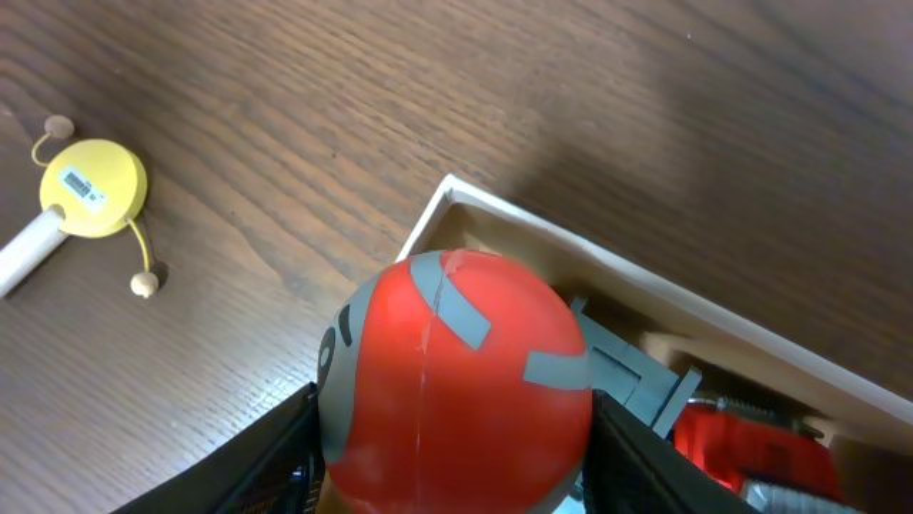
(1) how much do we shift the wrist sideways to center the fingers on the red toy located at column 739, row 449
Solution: right by 3.9 inches
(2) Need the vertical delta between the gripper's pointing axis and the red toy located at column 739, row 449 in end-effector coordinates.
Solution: down by 2.2 inches
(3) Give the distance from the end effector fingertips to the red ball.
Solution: 0.8 inches
